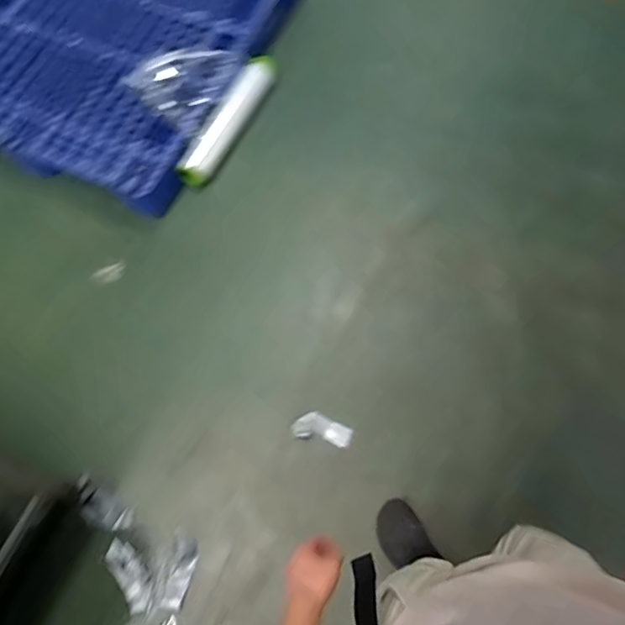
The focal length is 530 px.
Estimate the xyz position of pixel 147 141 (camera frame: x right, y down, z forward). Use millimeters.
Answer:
(-590, -611, 1884)

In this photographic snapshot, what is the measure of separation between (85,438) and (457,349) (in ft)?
3.968

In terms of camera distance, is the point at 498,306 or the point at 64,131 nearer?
the point at 498,306

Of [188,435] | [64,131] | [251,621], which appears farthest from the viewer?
[64,131]

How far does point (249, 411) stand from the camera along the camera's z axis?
1.606m

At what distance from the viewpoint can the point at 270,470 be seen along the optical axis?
5.213ft

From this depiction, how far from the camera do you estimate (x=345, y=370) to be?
5.451ft

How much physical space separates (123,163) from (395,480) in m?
1.405

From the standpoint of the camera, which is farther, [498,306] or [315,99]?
[315,99]

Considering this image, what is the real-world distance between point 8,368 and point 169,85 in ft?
3.945

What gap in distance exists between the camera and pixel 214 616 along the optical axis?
1.431 m

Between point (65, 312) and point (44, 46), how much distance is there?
3.528ft

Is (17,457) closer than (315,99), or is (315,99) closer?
(17,457)

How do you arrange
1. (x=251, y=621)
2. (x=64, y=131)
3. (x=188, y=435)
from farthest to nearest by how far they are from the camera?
1. (x=64, y=131)
2. (x=188, y=435)
3. (x=251, y=621)

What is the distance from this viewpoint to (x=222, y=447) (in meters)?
1.589

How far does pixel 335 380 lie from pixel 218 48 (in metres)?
1.370

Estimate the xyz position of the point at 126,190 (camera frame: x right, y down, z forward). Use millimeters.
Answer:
(-645, -424, 1826)

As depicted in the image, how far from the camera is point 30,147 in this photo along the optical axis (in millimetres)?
1912

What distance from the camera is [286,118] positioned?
6.881ft

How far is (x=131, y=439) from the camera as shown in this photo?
158.4 centimetres

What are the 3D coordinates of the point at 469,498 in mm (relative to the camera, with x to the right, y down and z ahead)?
(474, 563, 1595)

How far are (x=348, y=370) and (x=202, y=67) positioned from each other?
127.9 cm

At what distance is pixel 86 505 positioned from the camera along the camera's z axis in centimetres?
151.8
